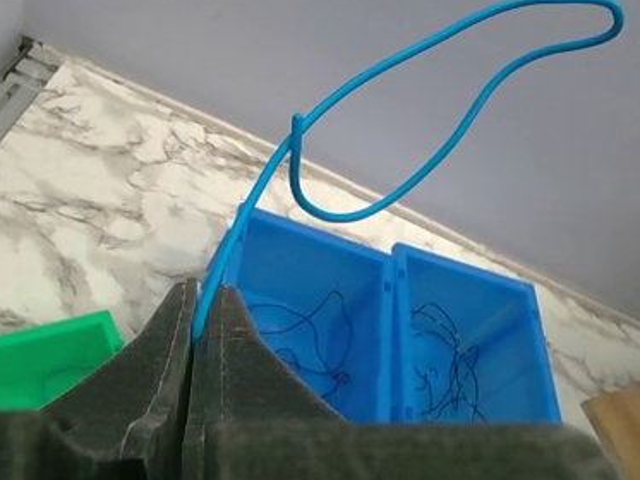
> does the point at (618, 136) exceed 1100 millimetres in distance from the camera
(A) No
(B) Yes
A
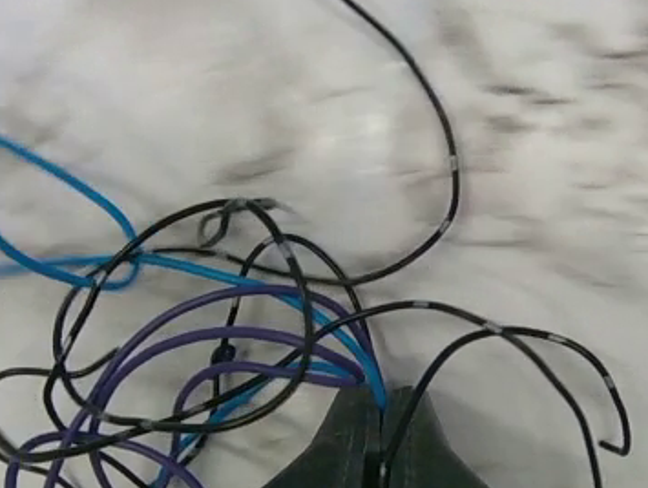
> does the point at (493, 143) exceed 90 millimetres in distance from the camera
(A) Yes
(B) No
A
